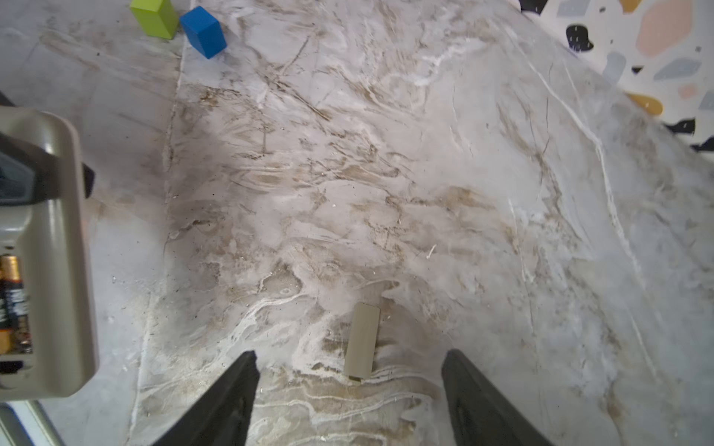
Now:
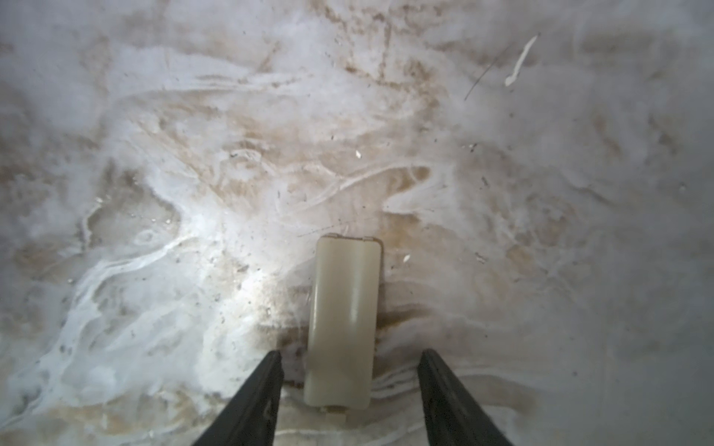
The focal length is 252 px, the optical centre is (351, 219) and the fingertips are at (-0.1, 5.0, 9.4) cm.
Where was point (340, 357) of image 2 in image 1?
[359, 357]
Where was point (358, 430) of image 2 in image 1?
[361, 400]
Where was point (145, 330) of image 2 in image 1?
[274, 333]
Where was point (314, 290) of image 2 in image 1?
[351, 325]
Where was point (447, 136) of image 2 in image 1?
[406, 272]
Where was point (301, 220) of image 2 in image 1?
[349, 294]
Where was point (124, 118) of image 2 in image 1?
[289, 244]
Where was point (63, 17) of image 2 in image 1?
[277, 207]
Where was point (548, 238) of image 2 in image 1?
[442, 317]
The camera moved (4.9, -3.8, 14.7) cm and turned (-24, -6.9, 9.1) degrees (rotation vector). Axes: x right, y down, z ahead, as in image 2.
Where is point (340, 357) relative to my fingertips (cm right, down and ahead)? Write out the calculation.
In image 1: (359, 357)
Lens distortion: small
With the camera's turn undone = (359, 357) rotated by (24, 6.9, -9.1) degrees = (399, 236)
Parallax in y = 236 - 357 = -121 px
Pixels from centre = 236 - 219 = 17 px
Depth = (focal length * move down - pixels from centre * move ahead) / parallax = (252 * (-3.8) - 17 * 14.7) / (-121) = (-957.6 - 249.9) / (-121) = -1207.5 / (-121) = 10.0 cm
Right of the camera: about -0.4 cm
Down from the camera: about 5.1 cm
Offset = (right, down, depth) - fingertips = (-0.4, 5.1, 10.0) - (-0.1, 5.0, 9.4) = (-0.3, 0.1, 0.6) cm
Is that point where the fingertips would close? yes
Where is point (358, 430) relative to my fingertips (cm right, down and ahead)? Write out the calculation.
In image 1: (361, 400)
Lens distortion: small
With the camera's turn undone = (361, 400) rotated by (24, 6.9, -9.1) degrees = (404, 268)
Parallax in y = 268 - 430 = -162 px
Pixels from centre = 268 - 219 = 49 px
Depth = (focal length * move down - pixels from centre * move ahead) / parallax = (252 * (-3.8) - 49 * 14.7) / (-162) = (-957.6 - 720.3) / (-162) = -1677.9 / (-162) = 10.4 cm
Right of the camera: about 0.3 cm
Down from the camera: about 8.2 cm
Offset = (right, down, depth) - fingertips = (0.3, 8.2, 10.4) - (-0.1, 5.0, 9.4) = (0.4, 3.2, 1.0) cm
Is that point where the fingertips would close? no
